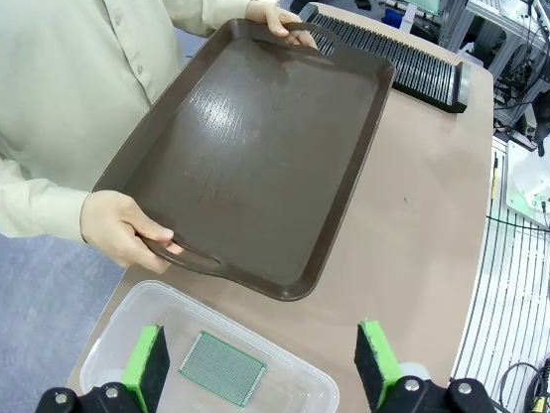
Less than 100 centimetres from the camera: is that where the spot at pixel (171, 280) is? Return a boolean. true
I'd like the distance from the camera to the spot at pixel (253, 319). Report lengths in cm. Maybe 55.8 centimetres.
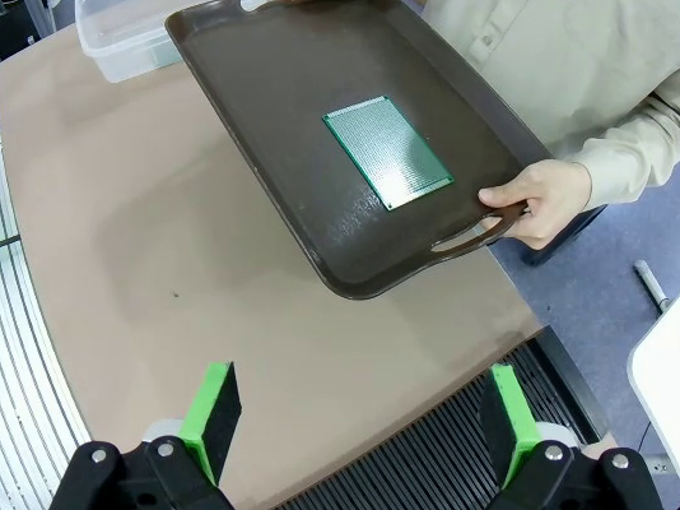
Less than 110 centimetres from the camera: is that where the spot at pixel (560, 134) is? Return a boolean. true
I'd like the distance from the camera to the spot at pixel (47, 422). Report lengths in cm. Maybe 59.5 centimetres.
